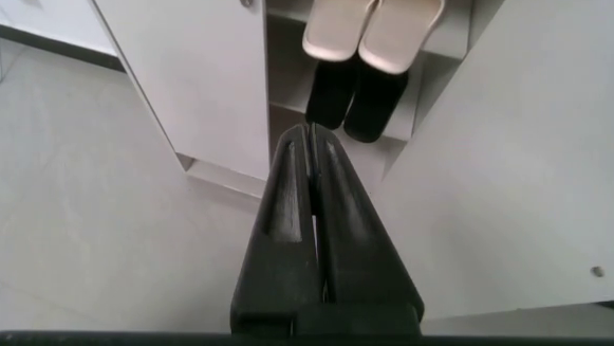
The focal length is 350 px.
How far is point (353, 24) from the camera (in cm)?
48.0
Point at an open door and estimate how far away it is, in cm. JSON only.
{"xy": [506, 156], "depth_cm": 36.2}
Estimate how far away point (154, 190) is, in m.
1.067
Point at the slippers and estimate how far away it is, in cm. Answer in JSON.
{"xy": [397, 24], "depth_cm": 47.8}
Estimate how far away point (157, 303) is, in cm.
94.3
